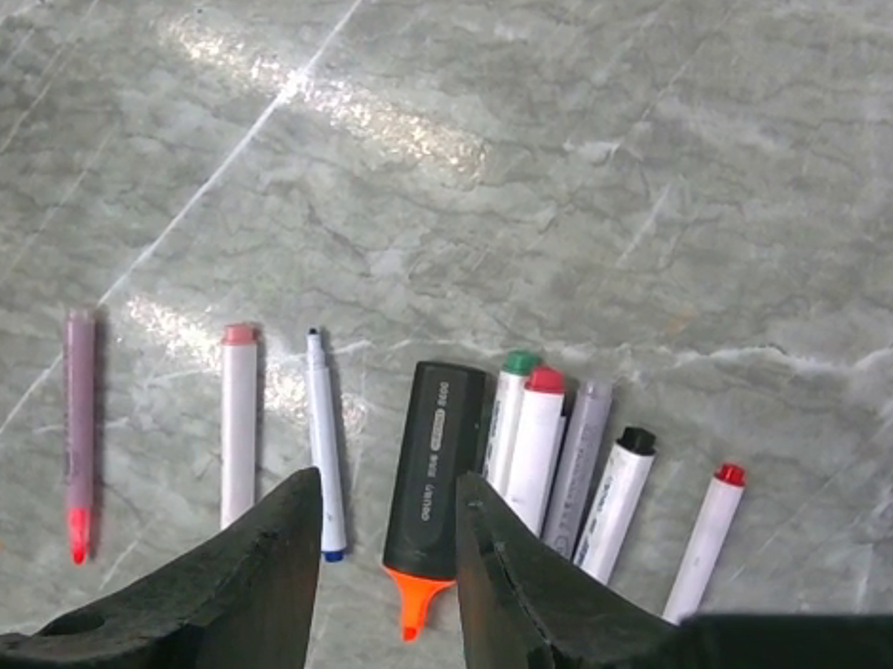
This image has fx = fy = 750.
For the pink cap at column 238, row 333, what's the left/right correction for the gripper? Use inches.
left 2.3
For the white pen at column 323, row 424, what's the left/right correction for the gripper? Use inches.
left 1.0
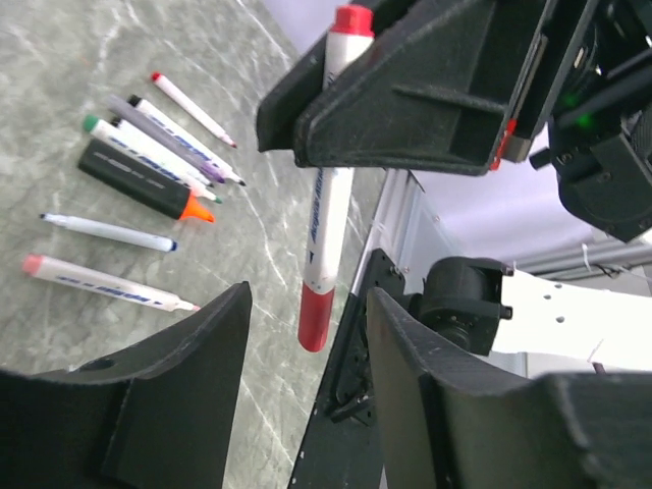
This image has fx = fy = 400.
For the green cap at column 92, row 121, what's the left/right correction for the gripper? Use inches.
left 6.0
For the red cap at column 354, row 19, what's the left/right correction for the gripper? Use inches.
right 0.5
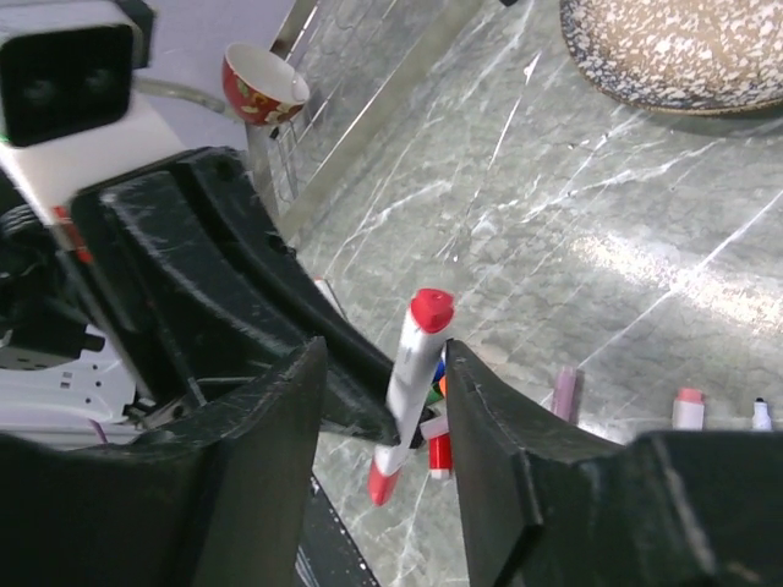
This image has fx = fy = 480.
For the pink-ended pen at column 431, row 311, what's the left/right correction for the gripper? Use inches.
right 0.5
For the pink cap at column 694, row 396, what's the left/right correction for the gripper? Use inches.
right 5.9
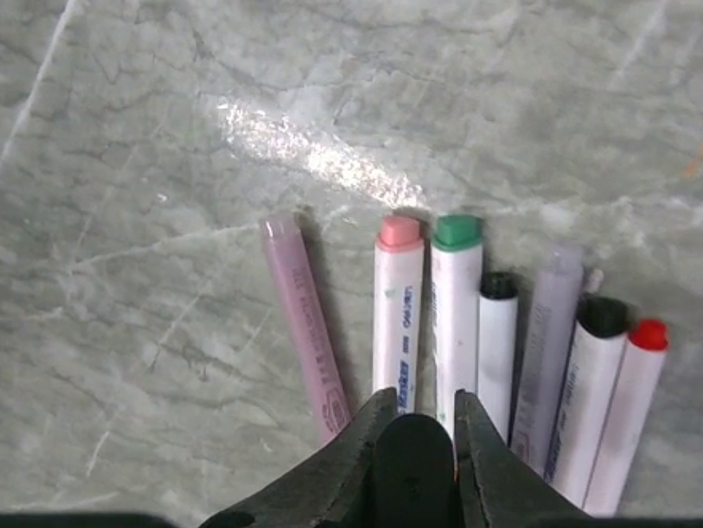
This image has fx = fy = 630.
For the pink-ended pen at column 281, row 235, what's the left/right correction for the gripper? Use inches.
left 1.6
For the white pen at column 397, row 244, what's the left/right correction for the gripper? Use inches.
left 0.3
